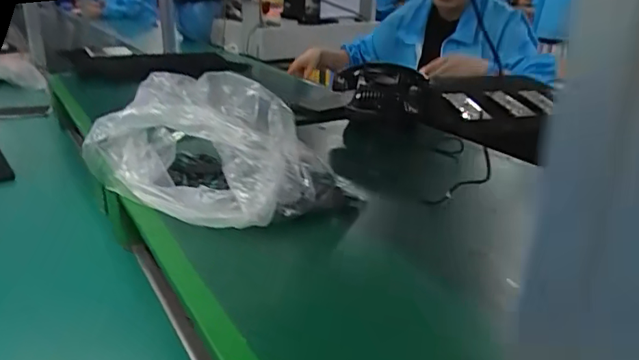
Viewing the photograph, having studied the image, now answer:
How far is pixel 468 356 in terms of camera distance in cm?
61.9

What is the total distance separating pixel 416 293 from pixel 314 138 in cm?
39.8

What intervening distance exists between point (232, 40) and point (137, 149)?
2219 millimetres

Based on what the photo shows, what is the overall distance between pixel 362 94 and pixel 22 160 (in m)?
0.71

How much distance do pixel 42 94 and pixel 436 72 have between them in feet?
3.85

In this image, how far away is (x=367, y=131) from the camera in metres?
0.85

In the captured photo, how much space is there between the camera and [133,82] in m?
1.50

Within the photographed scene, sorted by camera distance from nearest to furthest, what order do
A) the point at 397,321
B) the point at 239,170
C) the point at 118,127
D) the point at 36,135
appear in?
1. the point at 239,170
2. the point at 118,127
3. the point at 397,321
4. the point at 36,135

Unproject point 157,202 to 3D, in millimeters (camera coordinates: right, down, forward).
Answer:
(-166, 23, 539)

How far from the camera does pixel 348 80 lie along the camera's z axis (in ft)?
2.98

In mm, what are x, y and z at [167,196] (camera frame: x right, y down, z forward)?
(-154, 17, 534)

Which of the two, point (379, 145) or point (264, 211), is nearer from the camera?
point (264, 211)

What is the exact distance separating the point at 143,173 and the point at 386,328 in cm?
34.0

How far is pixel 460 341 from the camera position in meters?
0.61

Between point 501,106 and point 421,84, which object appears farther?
point 501,106

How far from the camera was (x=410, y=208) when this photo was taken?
600mm

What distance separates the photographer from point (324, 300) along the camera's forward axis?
65.0 centimetres

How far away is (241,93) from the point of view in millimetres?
576

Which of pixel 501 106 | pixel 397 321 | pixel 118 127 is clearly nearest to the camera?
pixel 118 127

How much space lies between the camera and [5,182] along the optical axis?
0.94m

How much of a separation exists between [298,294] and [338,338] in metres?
0.08

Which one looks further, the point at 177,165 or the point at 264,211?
the point at 177,165

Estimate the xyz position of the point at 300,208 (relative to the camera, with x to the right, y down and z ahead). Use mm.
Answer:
(-19, 29, 539)
